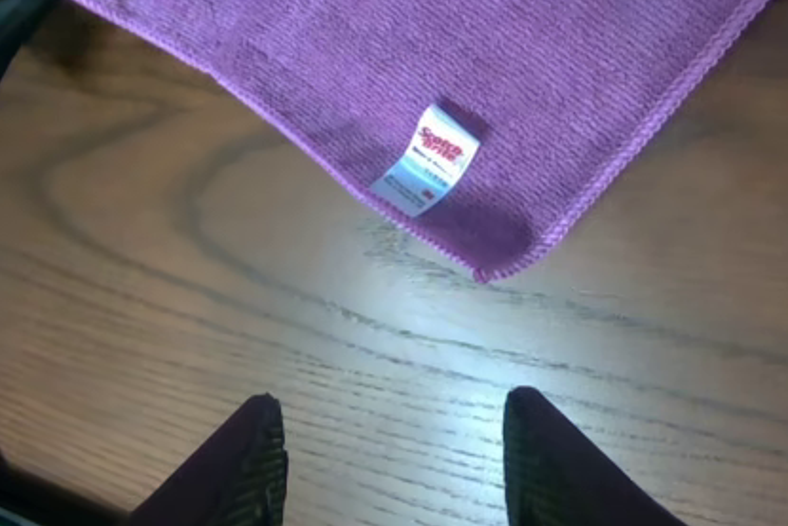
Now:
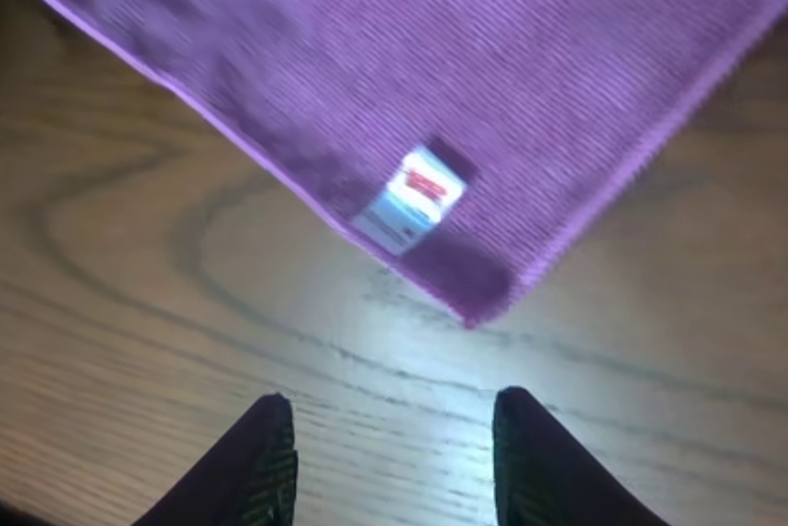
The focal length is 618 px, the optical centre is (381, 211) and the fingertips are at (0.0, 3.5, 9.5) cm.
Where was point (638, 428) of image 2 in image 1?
[651, 385]
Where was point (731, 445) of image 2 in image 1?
[747, 402]
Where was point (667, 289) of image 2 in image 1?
[684, 242]
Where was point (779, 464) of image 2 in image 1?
out of view
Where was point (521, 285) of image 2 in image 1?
[542, 244]
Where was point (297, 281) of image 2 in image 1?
[298, 240]
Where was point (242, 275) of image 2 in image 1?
[243, 234]
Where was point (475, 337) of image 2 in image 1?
[483, 294]
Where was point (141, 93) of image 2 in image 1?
[138, 50]
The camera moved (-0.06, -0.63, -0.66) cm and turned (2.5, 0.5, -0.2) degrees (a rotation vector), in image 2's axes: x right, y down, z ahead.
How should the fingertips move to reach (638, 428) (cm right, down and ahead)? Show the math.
In image 1: (651, 385)
Lens distortion: small
With the camera's turn undone = (651, 385) rotated by (-2.5, -0.5, 0.2) degrees = (648, 415)
Parallax in y = 415 - 428 = -13 px
Pixels from centre = 415 - 211 = 204 px
Depth = (focal length · move down - pixels from centre · move ahead) / parallax = (618 · (-0.63) - 204 · (-0.66)) / (-13) = (-389.34 - (-134.64)) / (-13) = -254.7 / (-13) = 19.6 cm
Right of the camera = (x - centre x) · depth / focal length = (638 - 381) · 19.6 / 618 = 8.2 cm
Down from the camera = (y - centre y) · depth / focal length = (428 - 211) · 19.6 / 618 = 6.9 cm
From the fingertips = (right, down, depth) - fingertips = (8.2, 6.9, 19.6) - (0.0, 3.5, 9.5) = (8.2, 3.4, 10.1) cm
Is that point where the fingertips would close? no
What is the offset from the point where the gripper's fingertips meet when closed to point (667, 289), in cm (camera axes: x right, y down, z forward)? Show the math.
In image 1: (684, 242)
Lens distortion: small
With the camera's turn undone = (684, 242) rotated by (-2.5, -0.5, 0.2) degrees = (678, 270)
Parallax in y = 270 - 289 = -19 px
Pixels from centre = 270 - 211 = 59 px
Depth = (focal length · move down - pixels from centre · move ahead) / parallax = (618 · (-0.63) - 59 · (-0.66)) / (-19) = (-389.34 - (-38.94)) / (-19) = -350.4 / (-19) = 18.4 cm
Right of the camera = (x - centre x) · depth / focal length = (667 - 381) · 18.4 / 618 = 8.5 cm
Down from the camera = (y - centre y) · depth / focal length = (289 - 211) · 18.4 / 618 = 2.3 cm
From the fingertips = (right, down, depth) - fingertips = (8.5, 2.3, 18.4) - (0.0, 3.5, 9.5) = (8.5, -1.2, 8.9) cm
Is that point where the fingertips would close? no
